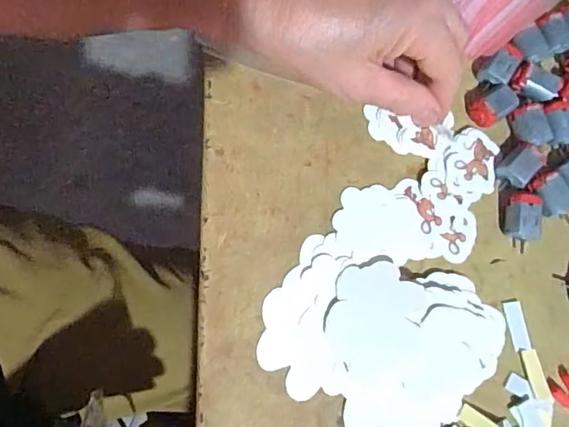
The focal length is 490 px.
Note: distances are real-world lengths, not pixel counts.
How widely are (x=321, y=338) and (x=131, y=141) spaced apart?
926 mm

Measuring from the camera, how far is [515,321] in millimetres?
305

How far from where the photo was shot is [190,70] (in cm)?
115.4

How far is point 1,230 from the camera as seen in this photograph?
1.280 ft

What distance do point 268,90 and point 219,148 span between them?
0.05 m

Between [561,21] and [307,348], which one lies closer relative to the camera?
[307,348]

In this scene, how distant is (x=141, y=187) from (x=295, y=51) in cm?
88.2

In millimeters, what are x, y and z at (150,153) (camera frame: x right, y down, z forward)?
(-305, -136, 1098)

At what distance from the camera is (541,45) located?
34.5cm

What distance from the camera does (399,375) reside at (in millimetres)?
280

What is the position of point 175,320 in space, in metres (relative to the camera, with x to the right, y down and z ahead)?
(-0.085, 0.083, 0.376)

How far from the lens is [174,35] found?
119.2 centimetres

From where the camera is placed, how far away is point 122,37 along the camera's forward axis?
1145mm

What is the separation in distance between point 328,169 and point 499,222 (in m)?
0.11

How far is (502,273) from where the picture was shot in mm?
314

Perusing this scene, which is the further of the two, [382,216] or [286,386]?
[382,216]

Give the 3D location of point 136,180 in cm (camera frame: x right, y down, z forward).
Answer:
(-33.2, -7.3, 107.7)

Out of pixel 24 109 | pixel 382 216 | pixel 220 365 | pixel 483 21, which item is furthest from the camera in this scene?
pixel 24 109

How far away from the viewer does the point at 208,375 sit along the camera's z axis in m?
0.27

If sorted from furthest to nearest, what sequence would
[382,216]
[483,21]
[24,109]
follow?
[24,109] → [483,21] → [382,216]

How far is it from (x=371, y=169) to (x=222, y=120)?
0.10 meters

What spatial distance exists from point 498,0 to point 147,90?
0.94 metres
